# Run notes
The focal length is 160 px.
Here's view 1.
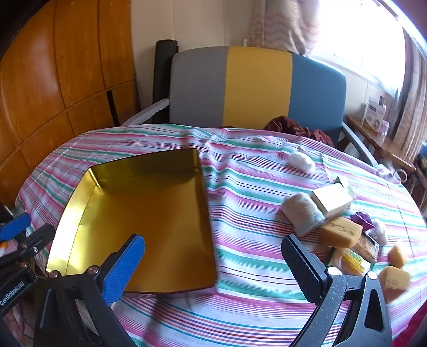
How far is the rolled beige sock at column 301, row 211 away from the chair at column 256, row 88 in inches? 31.9 inches
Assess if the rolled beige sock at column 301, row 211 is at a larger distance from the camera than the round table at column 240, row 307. Yes
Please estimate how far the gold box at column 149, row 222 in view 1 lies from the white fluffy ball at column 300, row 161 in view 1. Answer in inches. 14.2 inches
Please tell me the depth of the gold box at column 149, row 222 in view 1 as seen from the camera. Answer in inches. 10.6 inches
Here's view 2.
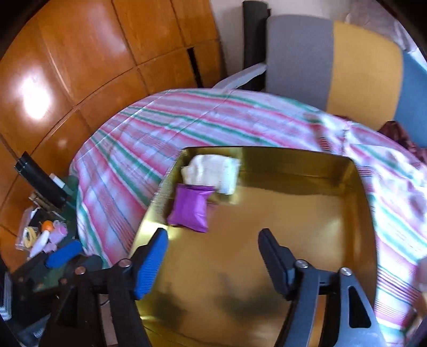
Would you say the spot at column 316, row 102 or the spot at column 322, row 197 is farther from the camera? The spot at column 316, row 102
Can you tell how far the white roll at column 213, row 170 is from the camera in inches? 8.9 inches
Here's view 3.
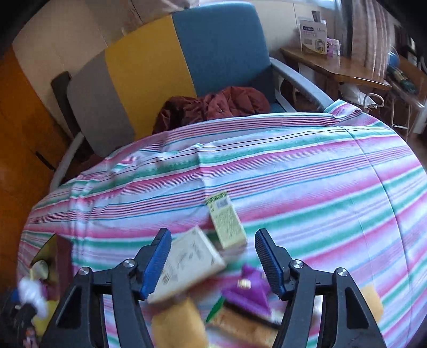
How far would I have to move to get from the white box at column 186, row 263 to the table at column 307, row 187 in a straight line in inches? 7.8 inches
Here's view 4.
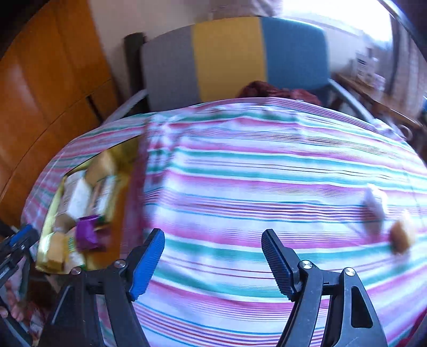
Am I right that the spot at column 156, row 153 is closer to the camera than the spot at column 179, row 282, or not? No
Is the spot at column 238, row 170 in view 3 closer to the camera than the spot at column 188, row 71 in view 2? Yes
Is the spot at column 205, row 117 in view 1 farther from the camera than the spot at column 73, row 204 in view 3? Yes
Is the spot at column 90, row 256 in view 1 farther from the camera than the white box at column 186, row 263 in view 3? Yes
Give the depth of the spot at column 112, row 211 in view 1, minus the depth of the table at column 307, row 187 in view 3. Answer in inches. 2.6 inches
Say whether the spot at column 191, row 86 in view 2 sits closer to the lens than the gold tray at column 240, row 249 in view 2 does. No
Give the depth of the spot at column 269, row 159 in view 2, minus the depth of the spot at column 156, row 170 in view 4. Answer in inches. -3.1 inches
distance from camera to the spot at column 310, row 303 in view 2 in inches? 1.8 inches
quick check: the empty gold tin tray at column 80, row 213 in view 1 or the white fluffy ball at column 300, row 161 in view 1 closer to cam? The empty gold tin tray
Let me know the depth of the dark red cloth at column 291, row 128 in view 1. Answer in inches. 23.7 inches
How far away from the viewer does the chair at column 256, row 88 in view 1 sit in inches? 30.8 inches
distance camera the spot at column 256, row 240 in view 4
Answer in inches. 7.8 inches
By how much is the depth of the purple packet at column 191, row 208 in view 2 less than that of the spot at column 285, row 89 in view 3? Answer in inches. 26.3 inches
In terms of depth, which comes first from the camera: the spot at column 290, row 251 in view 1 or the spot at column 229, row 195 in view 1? The spot at column 290, row 251 in view 1
